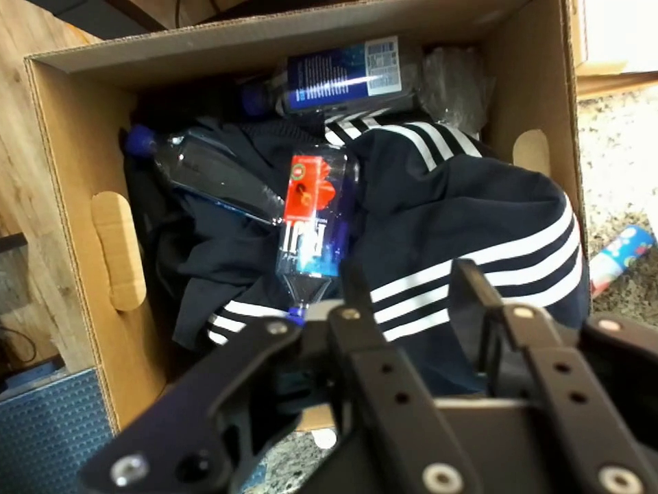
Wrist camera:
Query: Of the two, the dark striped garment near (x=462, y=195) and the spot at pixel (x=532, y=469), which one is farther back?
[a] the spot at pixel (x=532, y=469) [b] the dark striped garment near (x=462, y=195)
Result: [b]
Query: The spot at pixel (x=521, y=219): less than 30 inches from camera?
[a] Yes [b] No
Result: [a]
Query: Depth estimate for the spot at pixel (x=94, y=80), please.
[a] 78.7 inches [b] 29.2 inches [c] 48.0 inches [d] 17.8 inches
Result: [d]
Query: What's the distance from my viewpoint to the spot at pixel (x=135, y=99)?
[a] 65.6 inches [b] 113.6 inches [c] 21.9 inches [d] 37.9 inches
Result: [c]
